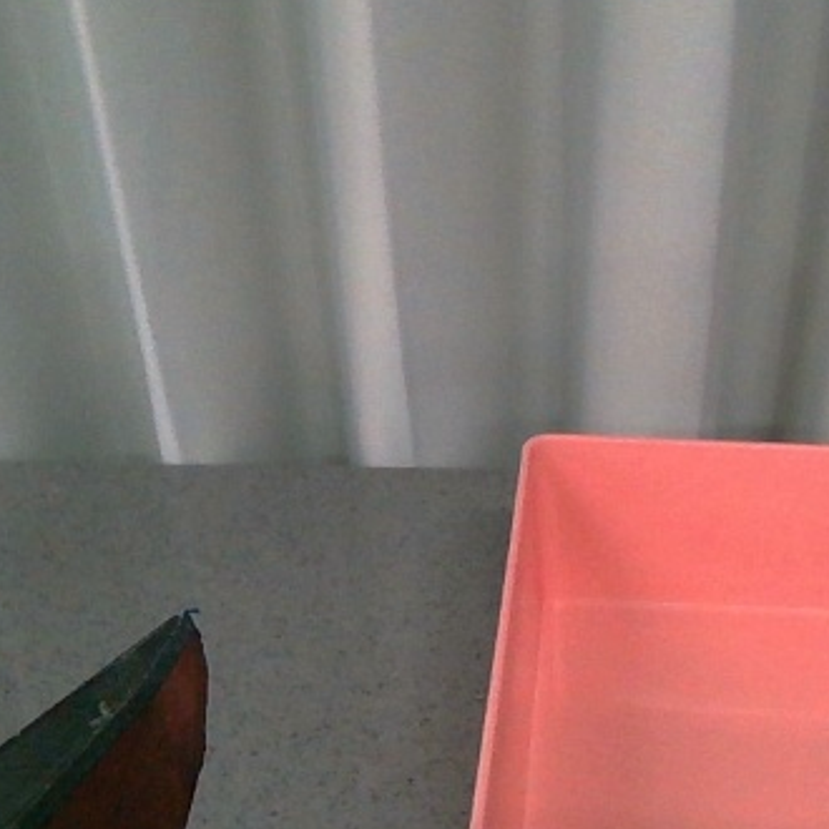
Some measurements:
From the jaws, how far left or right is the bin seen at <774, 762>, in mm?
right by 106 mm
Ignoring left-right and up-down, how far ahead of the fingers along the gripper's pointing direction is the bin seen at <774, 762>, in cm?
~24.1 cm
